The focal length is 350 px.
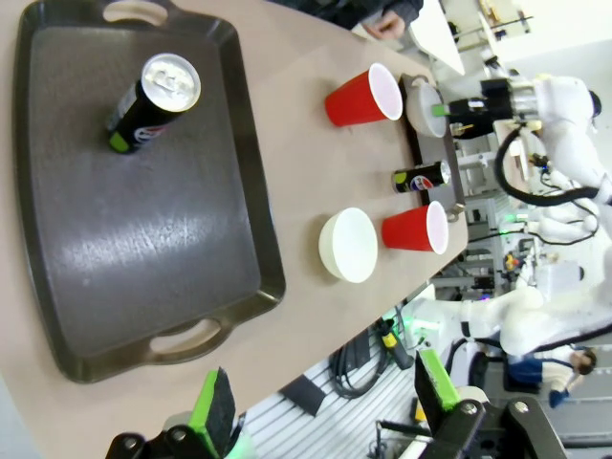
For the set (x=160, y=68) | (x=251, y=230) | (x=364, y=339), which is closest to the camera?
(x=160, y=68)

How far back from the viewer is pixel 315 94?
0.58m

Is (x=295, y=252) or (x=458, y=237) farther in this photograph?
(x=458, y=237)

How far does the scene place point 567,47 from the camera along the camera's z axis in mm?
2862

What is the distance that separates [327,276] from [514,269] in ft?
8.16

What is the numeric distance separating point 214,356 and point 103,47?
396 mm

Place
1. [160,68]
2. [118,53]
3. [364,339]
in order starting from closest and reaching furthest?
[160,68] → [118,53] → [364,339]

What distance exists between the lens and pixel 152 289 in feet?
1.16

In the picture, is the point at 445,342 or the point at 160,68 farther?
the point at 445,342

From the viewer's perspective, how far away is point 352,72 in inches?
26.68

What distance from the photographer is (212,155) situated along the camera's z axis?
426mm

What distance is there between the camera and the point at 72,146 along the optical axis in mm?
289

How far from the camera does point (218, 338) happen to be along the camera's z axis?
388 mm

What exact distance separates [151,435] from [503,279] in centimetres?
276.2

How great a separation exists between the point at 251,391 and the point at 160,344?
0.15 meters

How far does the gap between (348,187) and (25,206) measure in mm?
517

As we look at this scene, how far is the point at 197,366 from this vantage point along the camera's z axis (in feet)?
1.28

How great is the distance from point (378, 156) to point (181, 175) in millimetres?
461

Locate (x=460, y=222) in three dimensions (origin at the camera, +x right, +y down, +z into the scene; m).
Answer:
(0.531, -0.048, 1.056)

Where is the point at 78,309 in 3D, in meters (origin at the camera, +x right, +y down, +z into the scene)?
(-0.215, 0.071, 0.288)

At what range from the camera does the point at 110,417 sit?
0.968ft

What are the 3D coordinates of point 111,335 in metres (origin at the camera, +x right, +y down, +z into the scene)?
(-0.192, 0.100, 0.311)

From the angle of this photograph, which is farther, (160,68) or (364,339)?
(364,339)
